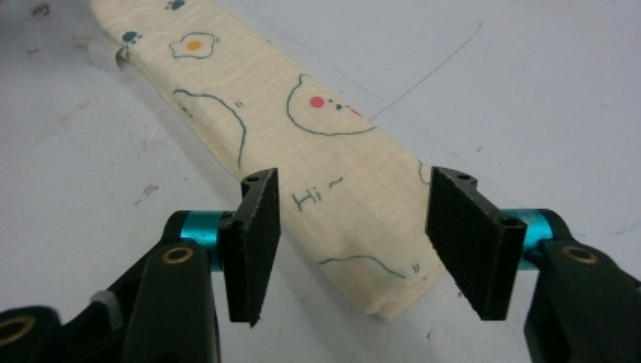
**Question:** Range to pixel column 419, row 155?
**Answer:** 7.0 inches

**Question:** Between pixel column 473, row 46 and pixel column 454, row 254, what's the distance?
**Answer:** 6.9 inches

**Question:** Which has the larger distance to the camera, pixel column 473, row 46 or pixel column 396, row 182?
**Answer:** Pixel column 473, row 46

**Question:** Which is closer to the camera if you compare pixel column 298, row 301 and pixel column 545, row 333?
**Answer:** Pixel column 545, row 333

